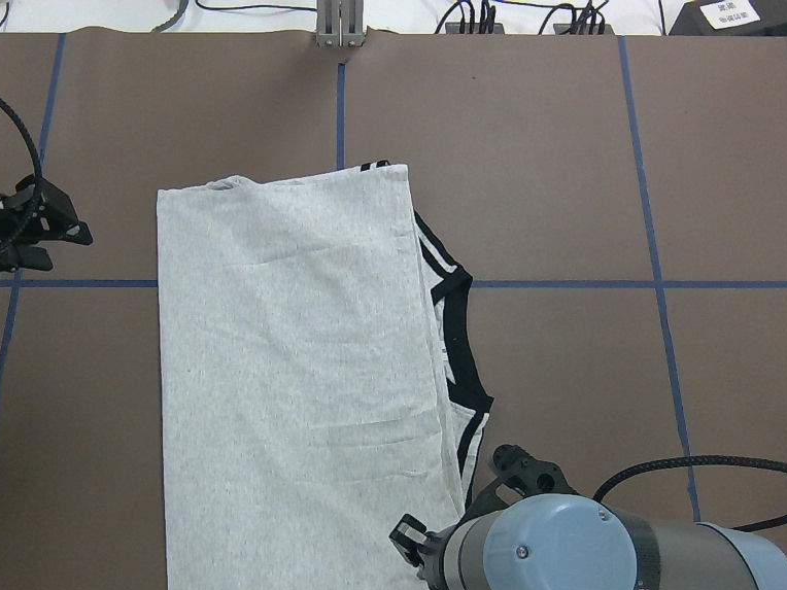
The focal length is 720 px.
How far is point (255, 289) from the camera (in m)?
0.883
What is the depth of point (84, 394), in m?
0.847
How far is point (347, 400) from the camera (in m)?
0.837
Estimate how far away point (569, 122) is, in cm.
99.0
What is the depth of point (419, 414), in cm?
82.3
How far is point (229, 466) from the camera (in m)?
0.811
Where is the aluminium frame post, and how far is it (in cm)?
(338, 23), 99.3 cm
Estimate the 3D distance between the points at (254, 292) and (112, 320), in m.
0.177
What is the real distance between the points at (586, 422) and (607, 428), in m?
0.024
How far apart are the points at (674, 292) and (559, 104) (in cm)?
31.2
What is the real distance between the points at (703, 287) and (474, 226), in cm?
29.5
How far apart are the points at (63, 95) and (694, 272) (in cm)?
87.0
